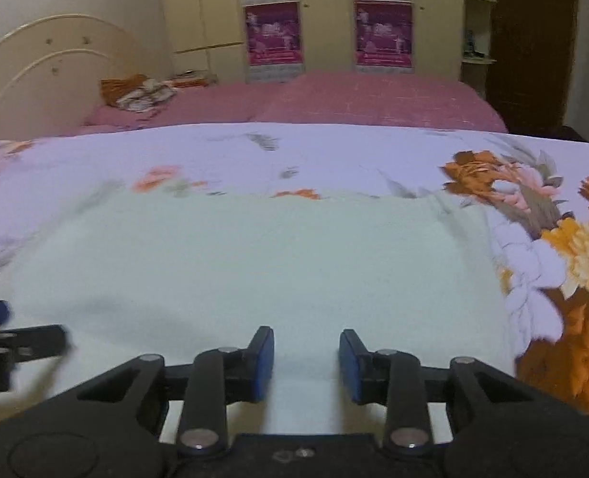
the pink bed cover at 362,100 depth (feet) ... 4
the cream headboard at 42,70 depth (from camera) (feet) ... 4
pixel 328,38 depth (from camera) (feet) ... 7
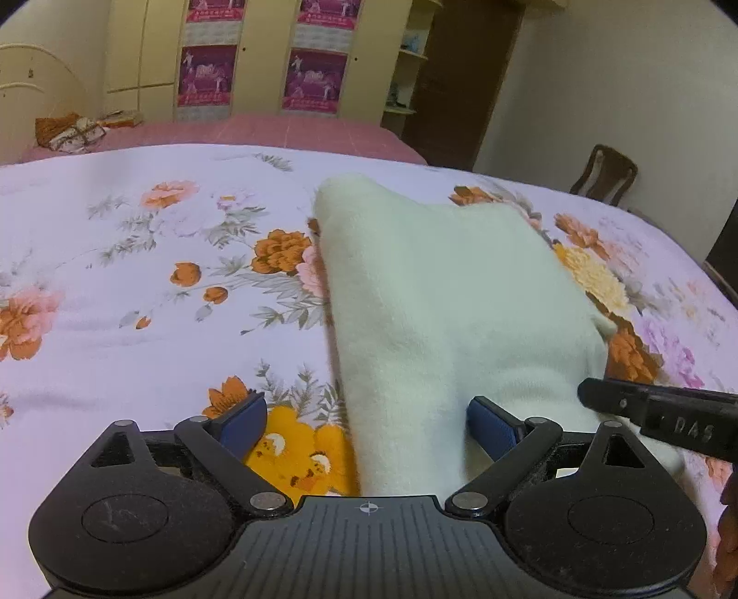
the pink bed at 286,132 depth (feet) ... 4
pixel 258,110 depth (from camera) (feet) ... 6
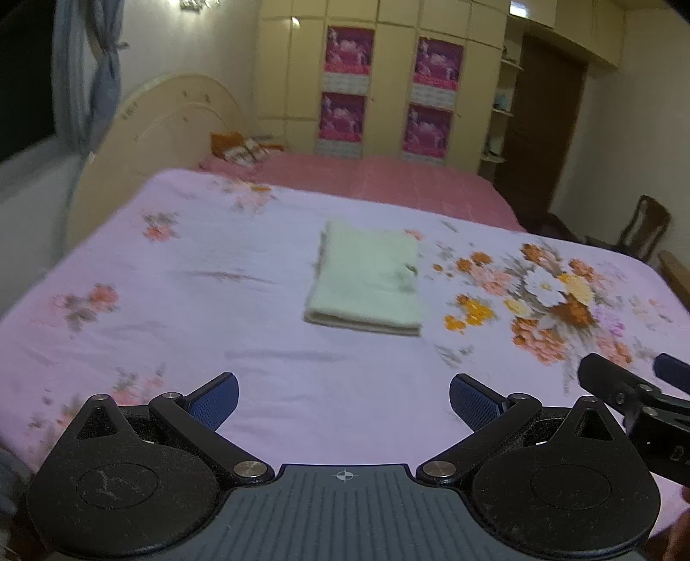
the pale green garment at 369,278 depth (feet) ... 2
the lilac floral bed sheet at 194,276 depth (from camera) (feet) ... 2
